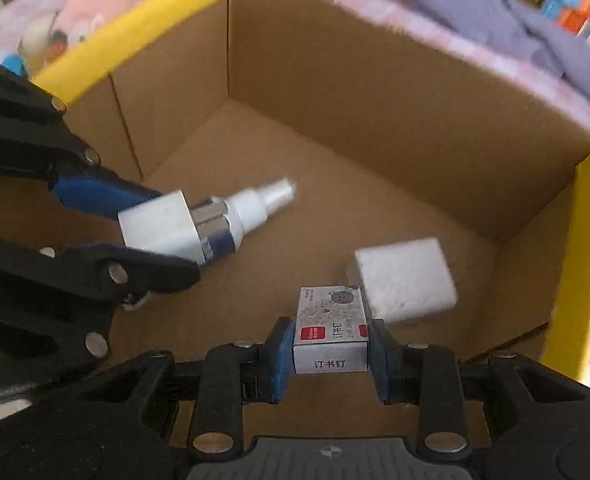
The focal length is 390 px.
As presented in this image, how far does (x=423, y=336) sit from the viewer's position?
0.701 ft

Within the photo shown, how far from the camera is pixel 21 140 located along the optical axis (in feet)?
0.341

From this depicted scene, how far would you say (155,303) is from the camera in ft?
0.704

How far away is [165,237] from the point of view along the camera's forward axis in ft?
0.470

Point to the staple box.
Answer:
(332, 331)

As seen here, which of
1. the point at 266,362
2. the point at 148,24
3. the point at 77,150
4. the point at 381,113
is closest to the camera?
the point at 266,362

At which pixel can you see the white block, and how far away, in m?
(403, 281), 0.201 m

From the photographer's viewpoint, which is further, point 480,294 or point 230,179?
point 230,179

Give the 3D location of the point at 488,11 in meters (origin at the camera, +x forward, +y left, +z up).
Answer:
(0.342, -0.207, 0.251)

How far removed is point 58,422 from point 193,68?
223 millimetres

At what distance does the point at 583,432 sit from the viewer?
0.157 feet

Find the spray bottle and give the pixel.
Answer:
(250, 212)

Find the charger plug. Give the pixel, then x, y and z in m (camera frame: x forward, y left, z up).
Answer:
(160, 228), at (0.144, 0.051, 0.004)

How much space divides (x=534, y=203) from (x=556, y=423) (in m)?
0.179

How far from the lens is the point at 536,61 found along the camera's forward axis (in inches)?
14.35

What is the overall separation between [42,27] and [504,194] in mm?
381

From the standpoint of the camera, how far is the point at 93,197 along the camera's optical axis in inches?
5.32

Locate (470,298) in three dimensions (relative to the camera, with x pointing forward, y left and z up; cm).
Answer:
(22.7, -10.8, -3.7)

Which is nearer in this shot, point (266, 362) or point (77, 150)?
point (266, 362)

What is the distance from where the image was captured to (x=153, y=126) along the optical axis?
0.746 feet

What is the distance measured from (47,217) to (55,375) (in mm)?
130
